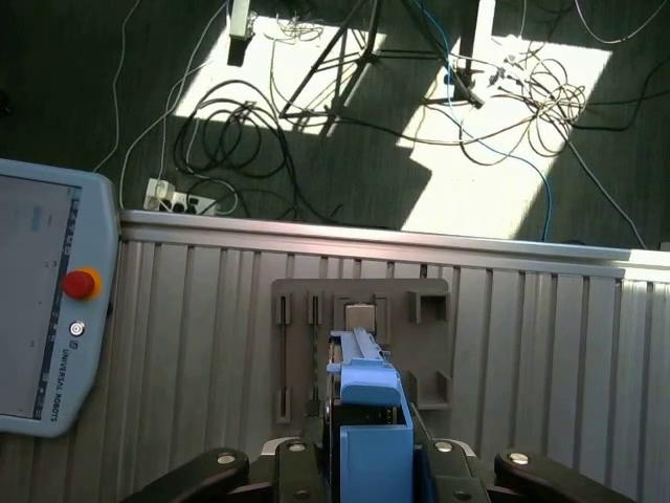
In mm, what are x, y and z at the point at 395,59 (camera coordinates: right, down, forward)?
(200, -659, 1372)

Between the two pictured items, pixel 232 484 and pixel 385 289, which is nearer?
pixel 232 484

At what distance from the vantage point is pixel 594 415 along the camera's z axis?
493 mm

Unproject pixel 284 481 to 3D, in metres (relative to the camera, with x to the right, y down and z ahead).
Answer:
(-0.011, 0.050, 0.093)

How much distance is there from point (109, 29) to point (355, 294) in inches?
56.27

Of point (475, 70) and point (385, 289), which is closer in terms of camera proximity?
point (385, 289)

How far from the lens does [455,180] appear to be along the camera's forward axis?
137.2 cm

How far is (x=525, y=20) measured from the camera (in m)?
1.376

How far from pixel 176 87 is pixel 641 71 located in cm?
156.0

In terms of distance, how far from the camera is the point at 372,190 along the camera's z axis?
1364mm

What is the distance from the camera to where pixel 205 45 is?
4.488 ft

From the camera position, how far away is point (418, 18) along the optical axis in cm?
134.6

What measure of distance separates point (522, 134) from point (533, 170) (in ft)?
0.409

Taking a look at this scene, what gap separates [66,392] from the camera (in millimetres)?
449

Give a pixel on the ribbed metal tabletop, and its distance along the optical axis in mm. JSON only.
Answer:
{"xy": [200, 315], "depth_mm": 491}

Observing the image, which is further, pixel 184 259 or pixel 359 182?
pixel 359 182

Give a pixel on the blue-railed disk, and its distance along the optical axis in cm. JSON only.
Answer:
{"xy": [365, 391], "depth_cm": 12.2}

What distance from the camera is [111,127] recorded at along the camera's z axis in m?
1.359

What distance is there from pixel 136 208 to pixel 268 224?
102.7 centimetres
